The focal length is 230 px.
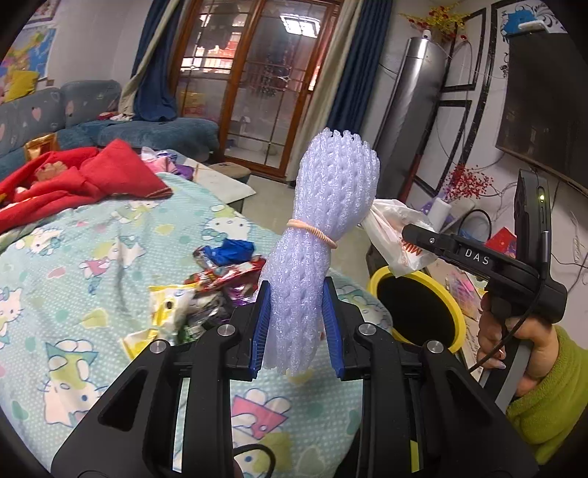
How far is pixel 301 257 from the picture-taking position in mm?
116

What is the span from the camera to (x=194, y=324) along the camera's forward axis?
19.9cm

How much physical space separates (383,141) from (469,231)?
101.7 centimetres

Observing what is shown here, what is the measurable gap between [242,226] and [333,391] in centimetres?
30.9

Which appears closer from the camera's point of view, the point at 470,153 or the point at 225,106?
the point at 470,153

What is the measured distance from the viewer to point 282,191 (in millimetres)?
2095

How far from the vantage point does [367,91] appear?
1621 millimetres

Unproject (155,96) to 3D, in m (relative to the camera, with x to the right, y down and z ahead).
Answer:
(-1.446, -1.439, 1.712)

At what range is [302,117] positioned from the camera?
6.745ft

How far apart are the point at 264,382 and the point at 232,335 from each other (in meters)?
0.153

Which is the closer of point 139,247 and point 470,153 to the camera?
point 139,247

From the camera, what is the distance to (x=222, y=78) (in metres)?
1.945

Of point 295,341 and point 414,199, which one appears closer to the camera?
point 295,341

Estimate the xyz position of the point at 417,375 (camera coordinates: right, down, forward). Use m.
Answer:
(0.043, 0.049, 0.058)

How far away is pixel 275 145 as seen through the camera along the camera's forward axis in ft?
7.512

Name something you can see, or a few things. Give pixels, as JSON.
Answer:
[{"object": "tan rubber band", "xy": [314, 231]}]

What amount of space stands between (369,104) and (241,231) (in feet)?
6.495

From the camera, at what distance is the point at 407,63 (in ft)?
4.109
